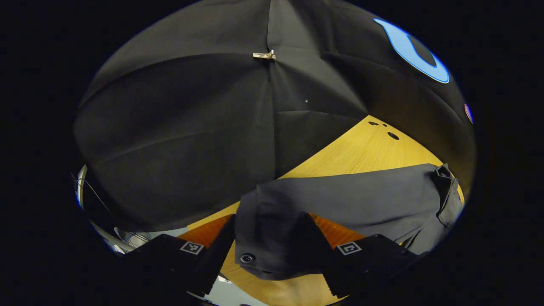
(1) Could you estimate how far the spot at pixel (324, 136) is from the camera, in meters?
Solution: 0.625 m
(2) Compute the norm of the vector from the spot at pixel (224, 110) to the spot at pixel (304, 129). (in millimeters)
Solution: 361 mm
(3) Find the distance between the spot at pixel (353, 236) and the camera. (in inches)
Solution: 3.2 in
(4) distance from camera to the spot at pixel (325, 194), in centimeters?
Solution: 18.8 cm
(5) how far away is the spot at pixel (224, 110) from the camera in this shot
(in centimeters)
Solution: 45.8 cm
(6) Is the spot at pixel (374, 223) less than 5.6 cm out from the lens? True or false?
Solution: False
